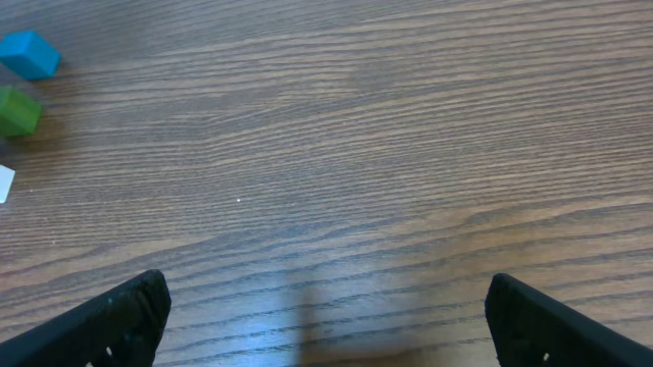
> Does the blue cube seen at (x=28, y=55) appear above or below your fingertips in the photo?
In the photo, the blue cube seen at (x=28, y=55) is above the fingertips.
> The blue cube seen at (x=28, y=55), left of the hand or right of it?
I'd say left.
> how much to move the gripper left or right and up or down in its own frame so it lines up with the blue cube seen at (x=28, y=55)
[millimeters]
It's 248 millimeters to the left and 40 millimeters up.
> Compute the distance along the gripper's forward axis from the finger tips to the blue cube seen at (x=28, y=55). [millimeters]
Approx. 214 millimeters.
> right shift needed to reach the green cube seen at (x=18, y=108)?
Nope.
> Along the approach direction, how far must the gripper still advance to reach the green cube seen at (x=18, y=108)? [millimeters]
Something like 174 millimeters.
